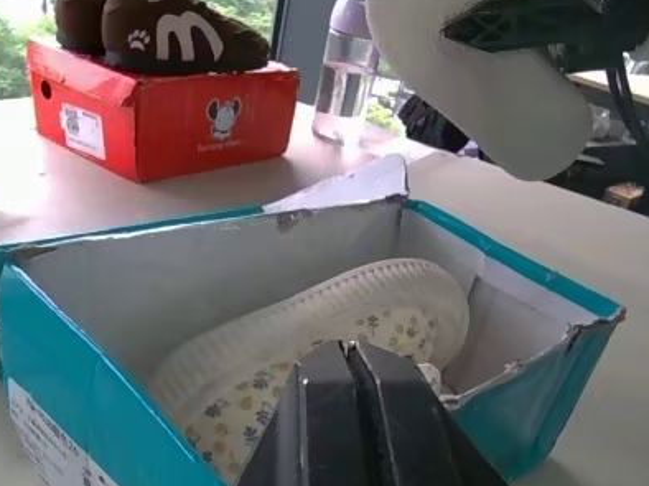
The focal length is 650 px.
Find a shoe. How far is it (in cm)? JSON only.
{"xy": [158, 30], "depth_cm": 50.2}
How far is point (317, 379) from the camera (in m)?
0.077
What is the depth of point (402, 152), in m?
0.767
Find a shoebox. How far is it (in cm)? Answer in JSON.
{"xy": [145, 126], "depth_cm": 50.5}
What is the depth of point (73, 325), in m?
0.187
